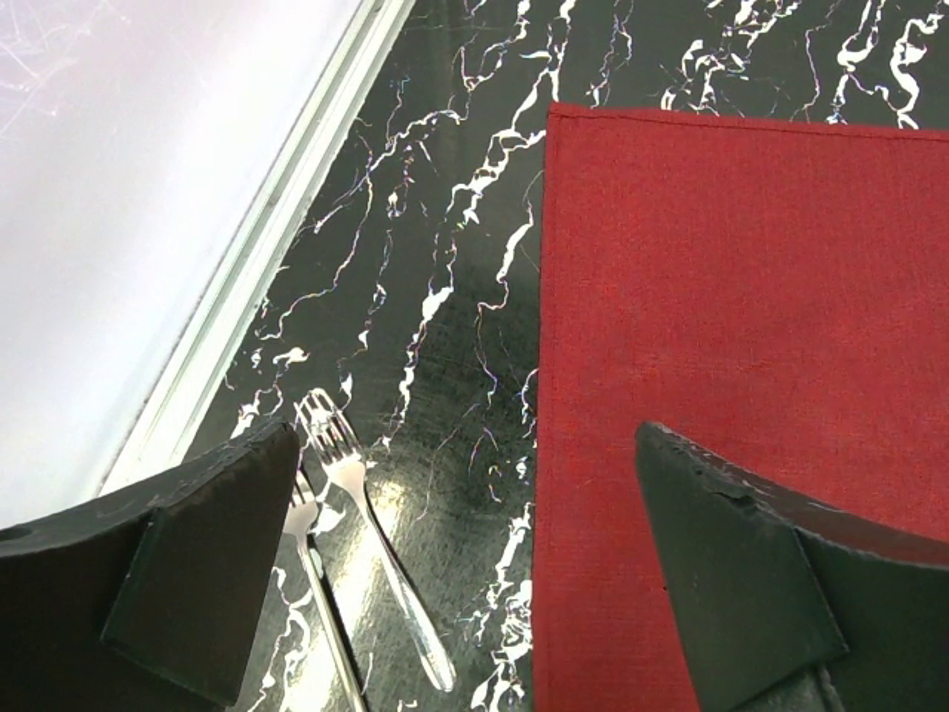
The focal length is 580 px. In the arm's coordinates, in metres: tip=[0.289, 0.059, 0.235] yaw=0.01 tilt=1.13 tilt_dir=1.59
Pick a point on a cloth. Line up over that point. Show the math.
Cloth: at (746, 273)
Going straight down, the gripper lands at: (472, 485)
Error right in the image: about 0.187 m
Error up in the image: about 0.145 m
Image right, in the arm's axes = (cos(yaw), sin(yaw)) = (cos(0.01), sin(0.01)) = (1.000, 0.010)
Image up, in the arm's axes = (-sin(yaw), cos(yaw)) = (-0.010, 1.000)
Move = error right * image right + error up * image up = 0.187 * (1.000, 0.010) + 0.145 * (-0.010, 1.000) = (0.186, 0.147) m
Goal = tip + move = (0.289, 0.059) + (0.186, 0.147) = (0.475, 0.206) m
Length of the move = sqrt(0.186^2 + 0.147^2) = 0.237 m
Lined up before moving (within 0.02 m)? 0.237 >= 0.02, so no
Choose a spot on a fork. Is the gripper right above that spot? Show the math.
Fork: at (331, 433)
Going straight down, the gripper lands at: (472, 485)
Error right in the image: about -0.092 m
Error up in the image: about 0.031 m
Image right, in the arm's axes = (cos(yaw), sin(yaw)) = (cos(0.01), sin(0.01)) = (1.000, 0.010)
Image up, in the arm's axes = (-sin(yaw), cos(yaw)) = (-0.010, 1.000)
Move = error right * image right + error up * image up = -0.092 * (1.000, 0.010) + 0.031 * (-0.010, 1.000) = (-0.092, 0.030) m
Goal = tip + move = (0.289, 0.059) + (-0.092, 0.030) = (0.197, 0.089) m
Length of the move = sqrt((-0.092)^2 + 0.030^2) = 0.097 m
Lined up (within 0.02 m)? 0.097 >= 0.02, so no
